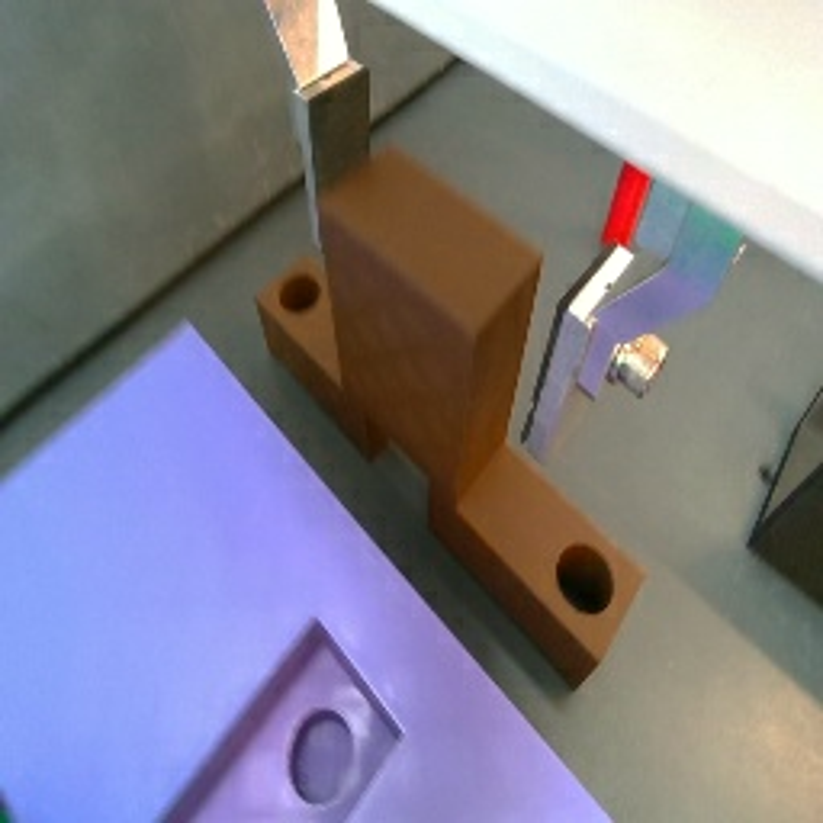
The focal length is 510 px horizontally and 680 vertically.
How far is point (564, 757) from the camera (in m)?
0.172
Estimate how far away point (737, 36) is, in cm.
6.0
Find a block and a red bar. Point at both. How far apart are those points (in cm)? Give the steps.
Block: at (432, 297), depth: about 13.0 cm
Red bar: at (631, 188), depth: about 25.7 cm
Offset across the image: about 12.8 cm
Depth offset = 25.7 - 13.0 = 12.7 cm
Straight-line distance = sqrt(offset across the image^2 + depth offset^2) = sqrt(12.8^2 + 12.7^2) = 18.0 cm
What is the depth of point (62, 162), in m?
0.236
